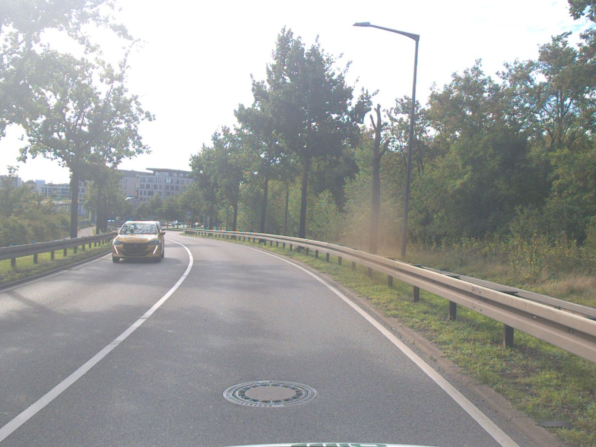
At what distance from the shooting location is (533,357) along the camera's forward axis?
6.40 m

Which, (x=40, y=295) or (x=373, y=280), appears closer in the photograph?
(x=40, y=295)

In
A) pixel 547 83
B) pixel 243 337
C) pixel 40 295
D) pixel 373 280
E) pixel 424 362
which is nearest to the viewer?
pixel 424 362

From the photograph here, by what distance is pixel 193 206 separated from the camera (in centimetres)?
7703

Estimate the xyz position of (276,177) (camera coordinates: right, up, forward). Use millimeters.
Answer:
(-1456, 2966, 41088)

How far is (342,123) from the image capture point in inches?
1094

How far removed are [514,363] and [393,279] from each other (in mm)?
6964

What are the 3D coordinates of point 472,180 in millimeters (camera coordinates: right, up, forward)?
(10125, 2401, 34649)

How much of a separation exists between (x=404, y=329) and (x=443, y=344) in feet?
3.70

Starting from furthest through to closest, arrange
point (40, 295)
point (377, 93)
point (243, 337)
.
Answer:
1. point (377, 93)
2. point (40, 295)
3. point (243, 337)

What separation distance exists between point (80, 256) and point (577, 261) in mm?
17820

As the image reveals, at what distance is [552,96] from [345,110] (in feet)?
38.5

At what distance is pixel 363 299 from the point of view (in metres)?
11.4

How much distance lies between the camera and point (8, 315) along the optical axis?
999cm

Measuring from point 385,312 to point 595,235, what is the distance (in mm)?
13999

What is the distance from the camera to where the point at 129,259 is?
23.6 metres

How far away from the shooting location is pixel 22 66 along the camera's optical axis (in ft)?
50.6

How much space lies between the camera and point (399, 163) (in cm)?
4776

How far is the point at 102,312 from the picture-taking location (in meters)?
10.3

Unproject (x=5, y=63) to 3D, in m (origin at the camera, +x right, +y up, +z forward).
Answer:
(-7.61, 3.96, 15.76)

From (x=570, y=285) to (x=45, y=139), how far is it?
21462mm

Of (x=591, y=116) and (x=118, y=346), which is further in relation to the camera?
(x=591, y=116)

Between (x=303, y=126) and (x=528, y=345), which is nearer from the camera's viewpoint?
(x=528, y=345)
